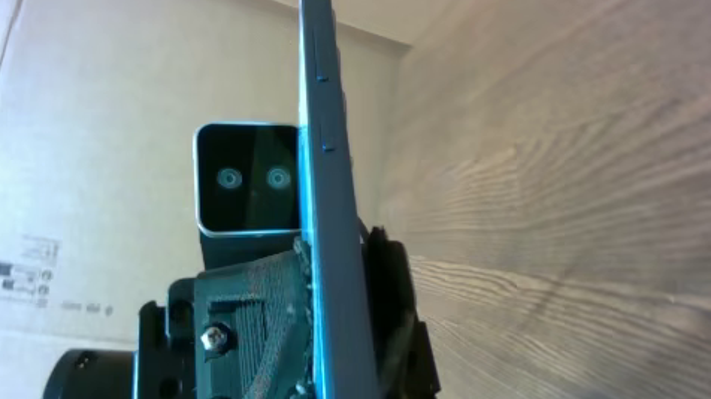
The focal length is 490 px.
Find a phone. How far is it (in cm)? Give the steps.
Location: (245, 153)
Opposite edges: (246, 122), (247, 233)
Span in the image = √((247 - 246)² + (233 - 122)²) = 111 px
True span ≈ 4.2 cm
Distance from the camera = focal length × true span / span in the image = 490 × 4.2 / 111 = 18.5 cm
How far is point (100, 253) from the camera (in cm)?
75.8
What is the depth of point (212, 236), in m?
0.176
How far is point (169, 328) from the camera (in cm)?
14.8
